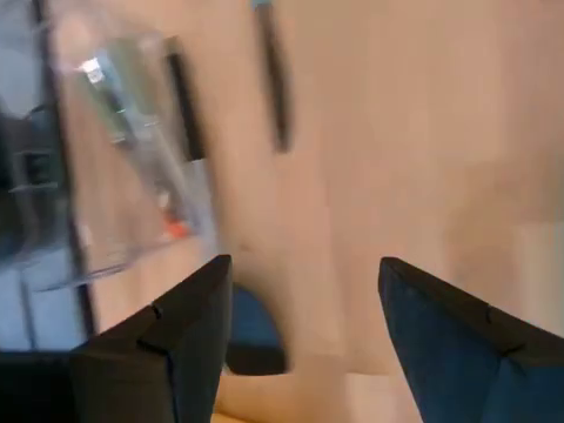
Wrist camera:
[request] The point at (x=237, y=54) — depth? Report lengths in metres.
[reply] 0.355
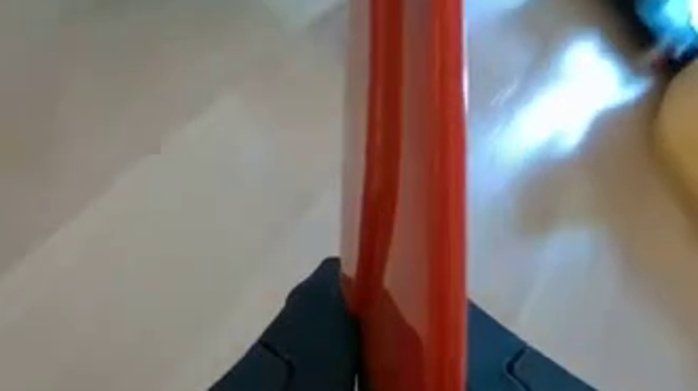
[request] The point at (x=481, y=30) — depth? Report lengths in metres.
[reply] 0.354
